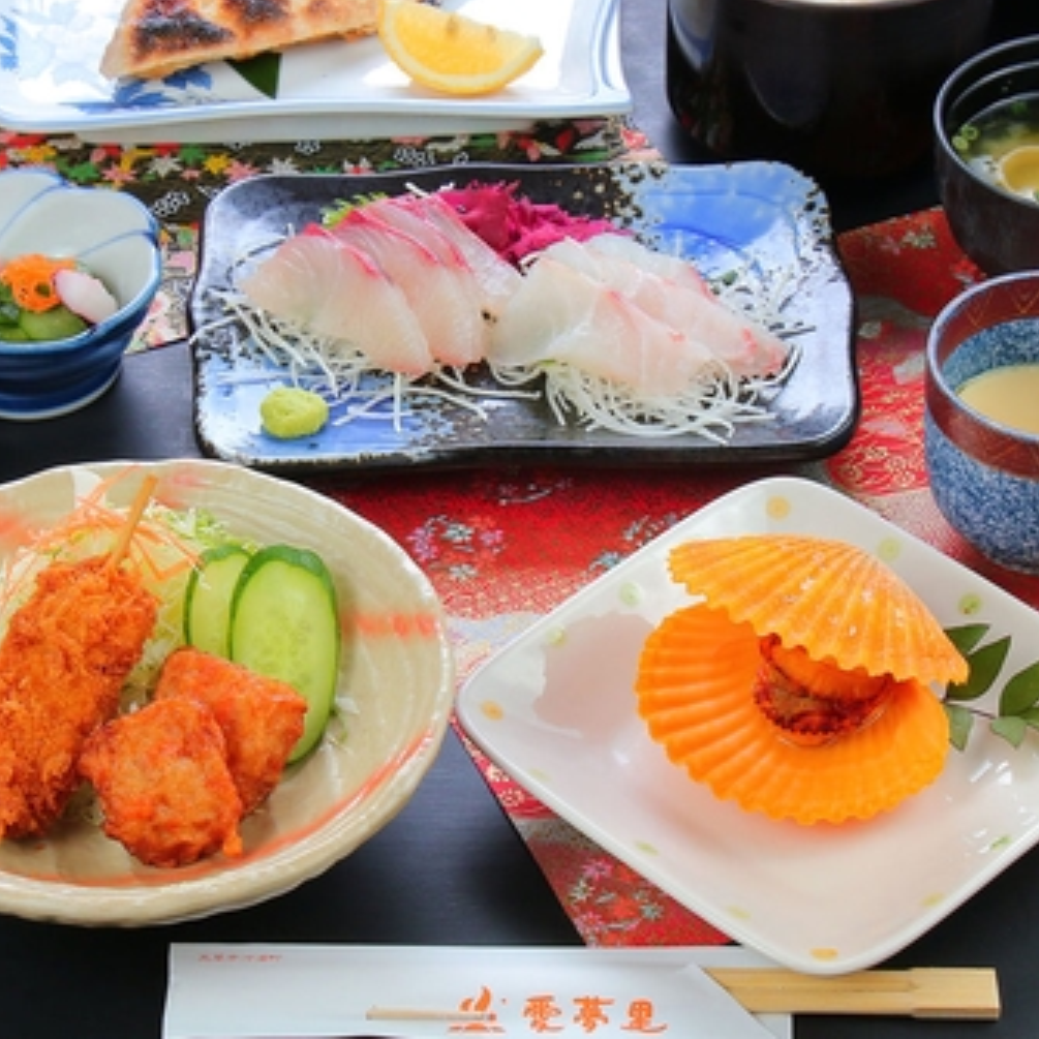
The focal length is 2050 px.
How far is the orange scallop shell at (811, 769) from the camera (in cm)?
61.1
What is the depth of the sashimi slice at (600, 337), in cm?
76.0
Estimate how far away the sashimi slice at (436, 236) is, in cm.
79.3
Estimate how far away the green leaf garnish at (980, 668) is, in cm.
63.5
